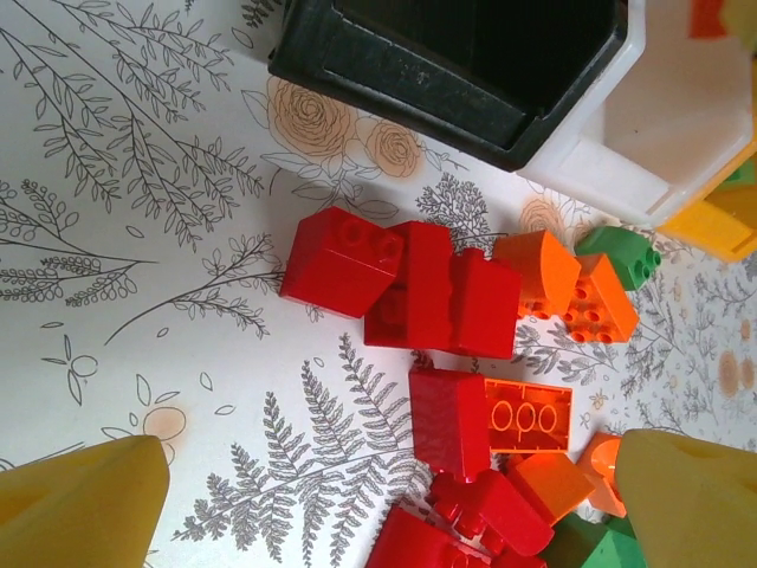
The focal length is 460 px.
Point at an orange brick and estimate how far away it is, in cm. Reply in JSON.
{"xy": [600, 314], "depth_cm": 24.1}
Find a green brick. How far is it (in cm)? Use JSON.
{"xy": [634, 259], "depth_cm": 26.2}
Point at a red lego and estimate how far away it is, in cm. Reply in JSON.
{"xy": [345, 259], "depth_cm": 15.9}
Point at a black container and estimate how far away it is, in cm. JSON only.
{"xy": [468, 53], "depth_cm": 23.5}
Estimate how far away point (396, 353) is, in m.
0.203
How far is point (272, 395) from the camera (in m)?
0.171
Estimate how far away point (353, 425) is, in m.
0.188
